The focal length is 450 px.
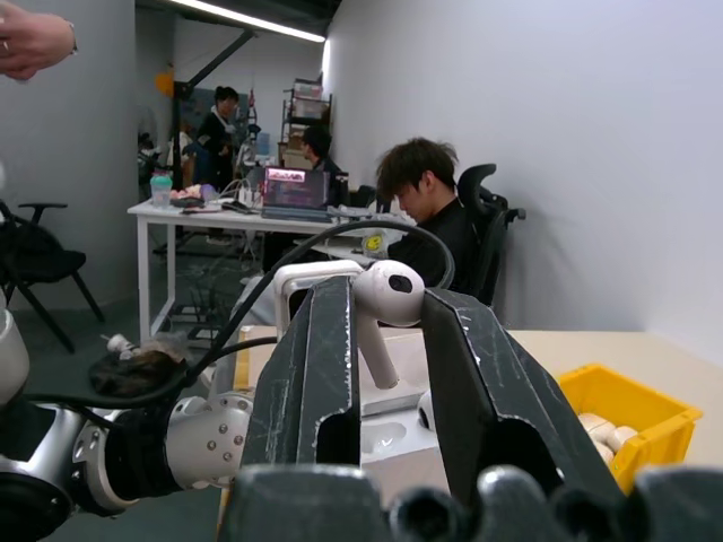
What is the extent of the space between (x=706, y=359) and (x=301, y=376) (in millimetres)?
951

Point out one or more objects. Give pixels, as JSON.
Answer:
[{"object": "desk", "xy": [226, 213]}]

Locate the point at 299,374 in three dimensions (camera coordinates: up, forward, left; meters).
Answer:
(-0.015, 0.065, 0.008)

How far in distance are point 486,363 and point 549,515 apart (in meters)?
0.024

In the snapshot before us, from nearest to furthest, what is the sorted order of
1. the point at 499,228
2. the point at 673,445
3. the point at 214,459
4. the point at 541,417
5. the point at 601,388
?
the point at 541,417 < the point at 214,459 < the point at 673,445 < the point at 601,388 < the point at 499,228

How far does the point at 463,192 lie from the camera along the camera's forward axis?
136.0 cm

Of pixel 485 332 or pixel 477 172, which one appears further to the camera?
pixel 477 172

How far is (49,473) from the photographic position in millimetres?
267

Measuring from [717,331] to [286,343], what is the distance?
931 millimetres

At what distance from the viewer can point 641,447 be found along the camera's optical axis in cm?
38.3

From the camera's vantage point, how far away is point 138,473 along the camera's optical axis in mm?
269

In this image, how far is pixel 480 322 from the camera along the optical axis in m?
0.076

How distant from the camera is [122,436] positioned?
26.8 centimetres

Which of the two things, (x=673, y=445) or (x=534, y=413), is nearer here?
(x=534, y=413)

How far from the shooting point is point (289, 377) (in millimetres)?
65

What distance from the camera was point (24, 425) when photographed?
0.271 metres

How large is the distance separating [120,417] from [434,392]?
0.273 meters

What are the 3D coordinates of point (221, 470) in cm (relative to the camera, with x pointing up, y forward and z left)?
(-12.1, 26.5, 7.9)
